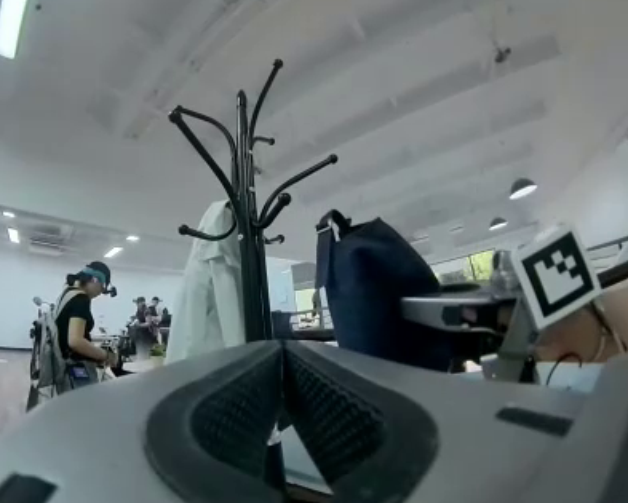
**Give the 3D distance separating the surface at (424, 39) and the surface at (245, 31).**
1.93 m

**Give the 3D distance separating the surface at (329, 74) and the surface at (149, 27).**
1.92 m

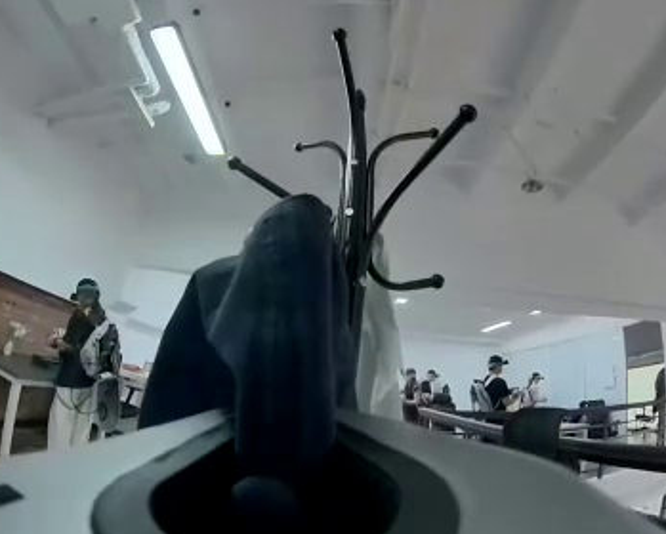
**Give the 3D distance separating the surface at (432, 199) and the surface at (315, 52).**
2.23 m

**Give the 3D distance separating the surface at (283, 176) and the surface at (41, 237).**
2.72 m

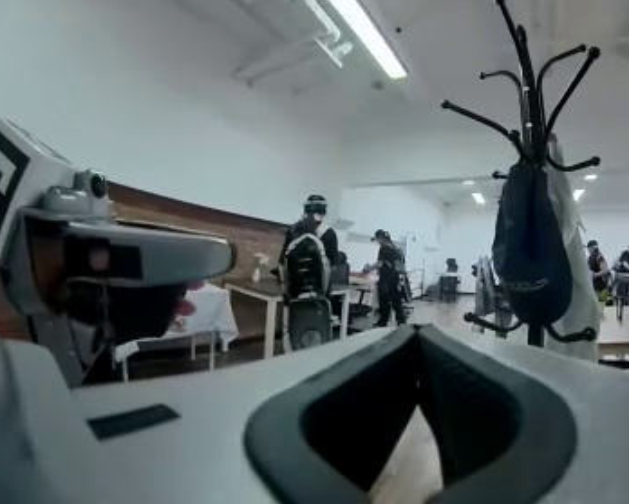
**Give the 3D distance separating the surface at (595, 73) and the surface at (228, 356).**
5.24 m

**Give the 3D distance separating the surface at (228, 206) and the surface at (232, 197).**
0.10 m

